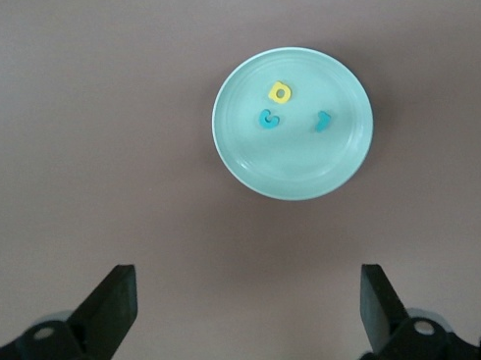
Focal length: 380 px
Relative to my fingers, the green plate located at <297, 148> is on my right.
The forward distance from the fingertips along the approach axis to the green plate located at <297, 148> is 33 cm.
